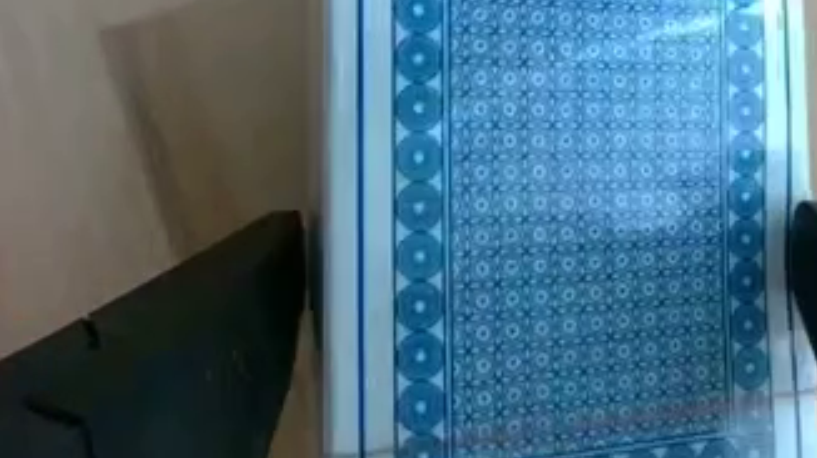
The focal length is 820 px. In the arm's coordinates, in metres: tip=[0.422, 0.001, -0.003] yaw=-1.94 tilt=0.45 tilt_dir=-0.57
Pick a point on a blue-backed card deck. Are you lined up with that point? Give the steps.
Blue-backed card deck: at (575, 371)
Spot straight below the gripper: (567, 254)
Gap right in the image: about -0.002 m
Gap up in the image: about -0.012 m
Image right, in the arm's axes = (cos(yaw), sin(yaw)) = (cos(-1.94), sin(-1.94)) = (-0.361, -0.933)
Image up, in the arm's axes = (-sin(yaw), cos(yaw)) = (0.933, -0.361)
Move = gap right * image right + gap up * image up = -0.002 * (-0.361, -0.933) + (-0.012) * (0.933, -0.361) = (-0.010, 0.006) m
Target = tip + move = (0.422, 0.001) + (-0.010, 0.006) = (0.412, 0.007) m
Length of the move = sqrt((-0.010)^2 + 0.006^2) = 0.012 m
Lined up (within 0.02 m)? 0.012 < 0.02, so yes
